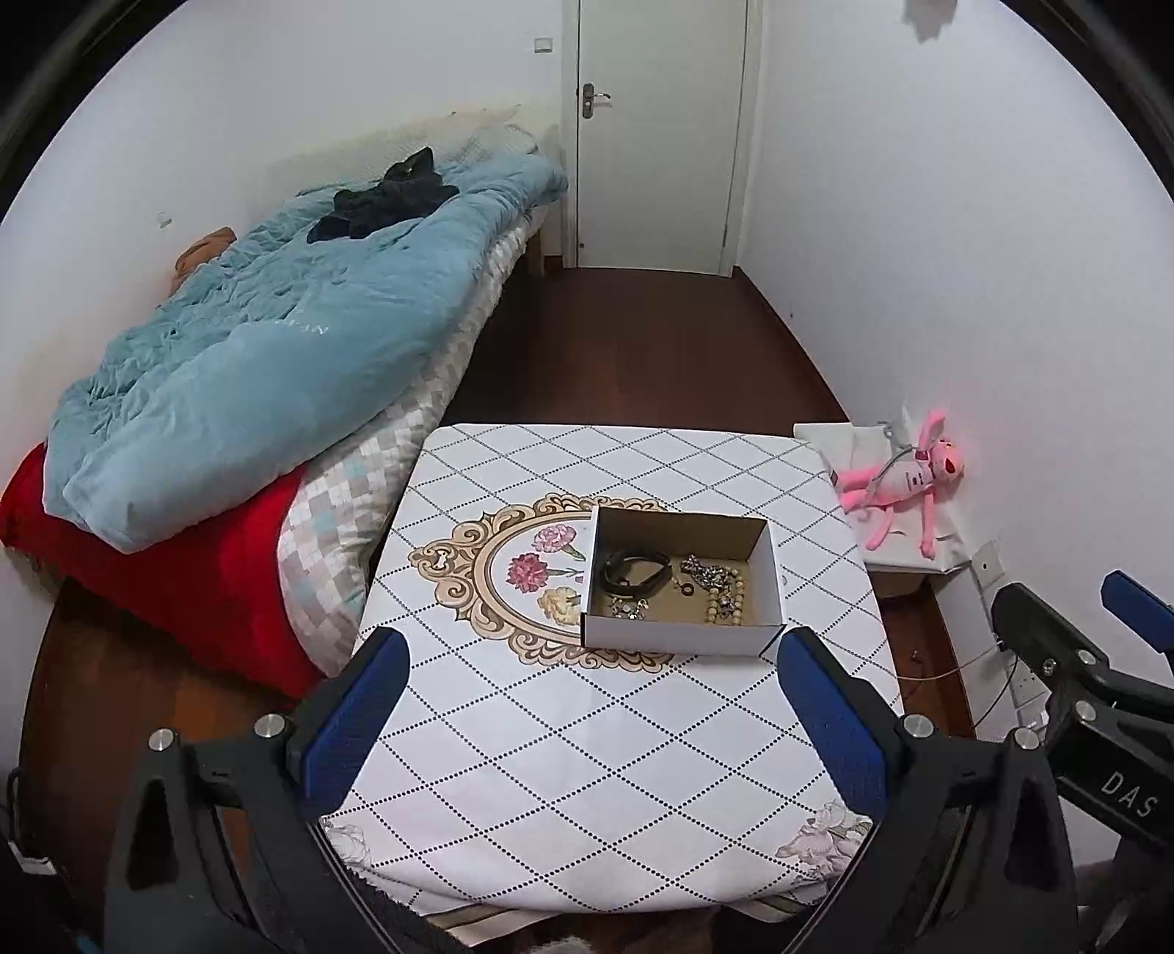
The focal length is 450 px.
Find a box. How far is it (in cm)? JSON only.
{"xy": [679, 635], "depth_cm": 37.5}
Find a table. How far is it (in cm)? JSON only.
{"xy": [558, 734], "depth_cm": 35.4}
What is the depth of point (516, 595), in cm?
44.8
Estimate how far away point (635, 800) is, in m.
0.315
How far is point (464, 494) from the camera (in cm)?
53.7
